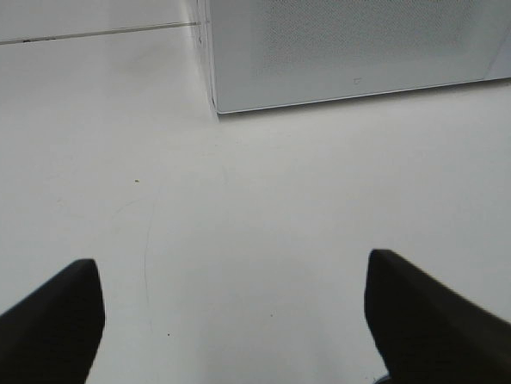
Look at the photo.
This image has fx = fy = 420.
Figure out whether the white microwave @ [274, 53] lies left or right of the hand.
Right
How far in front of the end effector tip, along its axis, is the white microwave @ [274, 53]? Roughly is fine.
About 40 cm
